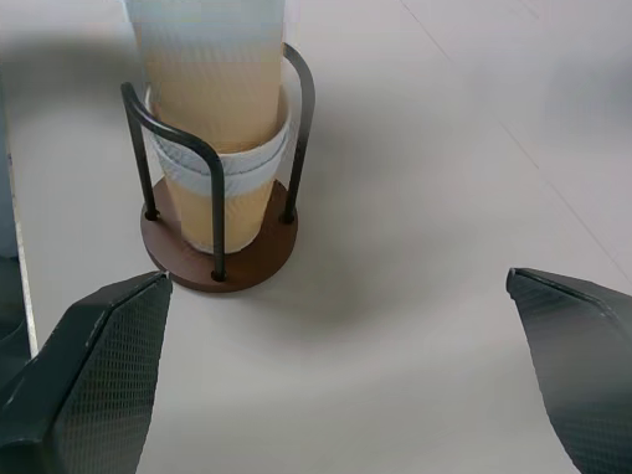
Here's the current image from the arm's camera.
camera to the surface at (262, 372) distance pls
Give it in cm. about 27.8 centimeters
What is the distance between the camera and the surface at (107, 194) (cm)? about 32.5 centimeters
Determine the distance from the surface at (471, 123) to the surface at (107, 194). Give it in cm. about 29.7 centimeters
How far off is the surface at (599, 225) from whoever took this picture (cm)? about 38.1 centimeters
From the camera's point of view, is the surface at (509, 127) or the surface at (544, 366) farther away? the surface at (509, 127)
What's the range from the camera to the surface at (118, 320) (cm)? about 7.4 centimeters
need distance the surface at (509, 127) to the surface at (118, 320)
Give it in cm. about 41.6 centimeters
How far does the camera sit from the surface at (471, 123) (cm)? about 42.2 centimeters
